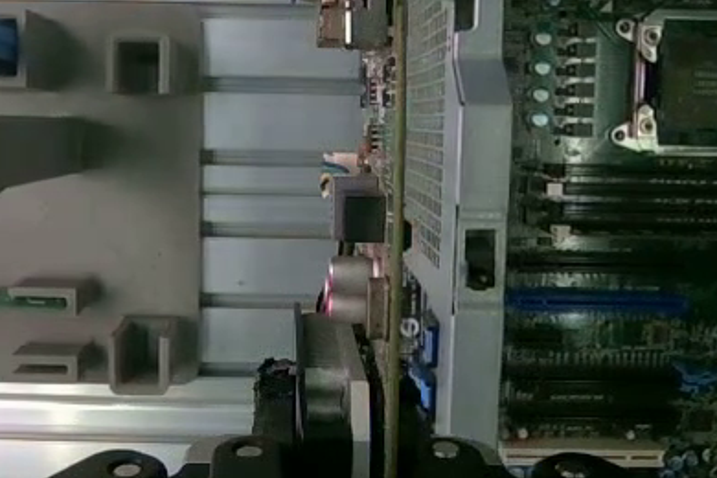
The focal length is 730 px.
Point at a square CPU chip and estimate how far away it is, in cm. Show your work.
Location: (714, 85)
Edges: (709, 145), (714, 20)
Size in the image = sqrt((714 - 709)^2 + (145 - 20)^2) = 125 px
True size: about 6.4 cm
Distance = focal length * true size / size in the image = 730 * 6.4 / 125 = 37.4 cm
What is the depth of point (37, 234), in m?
0.39
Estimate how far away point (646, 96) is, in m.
0.37
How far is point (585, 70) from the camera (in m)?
0.37
